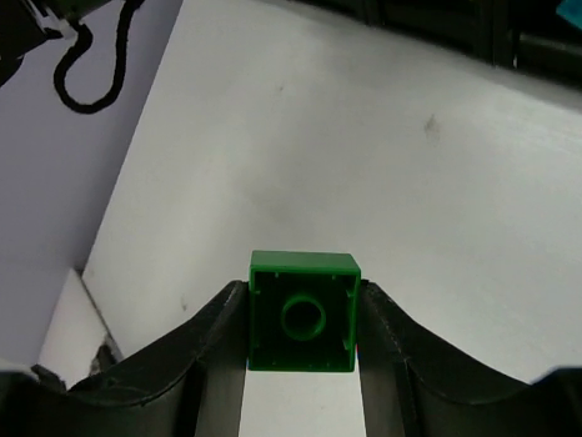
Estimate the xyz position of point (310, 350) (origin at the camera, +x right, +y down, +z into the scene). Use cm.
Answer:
(0.6, 3.8, 14.0)

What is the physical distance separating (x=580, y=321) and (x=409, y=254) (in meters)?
0.125

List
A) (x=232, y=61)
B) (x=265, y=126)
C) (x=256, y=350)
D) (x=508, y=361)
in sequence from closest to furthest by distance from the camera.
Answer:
(x=256, y=350)
(x=508, y=361)
(x=265, y=126)
(x=232, y=61)

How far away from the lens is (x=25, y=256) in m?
0.787

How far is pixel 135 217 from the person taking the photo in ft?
2.308

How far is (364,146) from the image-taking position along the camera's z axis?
421 millimetres

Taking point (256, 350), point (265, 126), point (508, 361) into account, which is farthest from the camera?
point (265, 126)

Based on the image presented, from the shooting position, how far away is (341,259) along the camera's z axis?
14.6cm

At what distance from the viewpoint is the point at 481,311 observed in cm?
32.6

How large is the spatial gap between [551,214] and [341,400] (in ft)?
0.709

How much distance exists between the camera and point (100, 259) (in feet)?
2.513

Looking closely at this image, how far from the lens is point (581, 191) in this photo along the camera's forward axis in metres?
0.292

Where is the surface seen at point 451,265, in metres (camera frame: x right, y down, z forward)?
(0.114, 0.033, 0.347)

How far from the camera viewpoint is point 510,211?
322 millimetres

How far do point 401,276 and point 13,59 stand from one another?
29.7 centimetres

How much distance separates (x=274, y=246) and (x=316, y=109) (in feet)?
0.454

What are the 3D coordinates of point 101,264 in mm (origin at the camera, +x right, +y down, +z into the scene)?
(-290, 70, 760)

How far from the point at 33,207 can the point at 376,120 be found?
582 mm

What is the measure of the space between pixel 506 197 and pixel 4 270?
0.754 metres

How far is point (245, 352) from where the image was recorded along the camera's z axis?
13.2 centimetres

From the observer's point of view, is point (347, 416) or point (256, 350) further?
point (347, 416)

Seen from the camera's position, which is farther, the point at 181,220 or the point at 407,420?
the point at 181,220
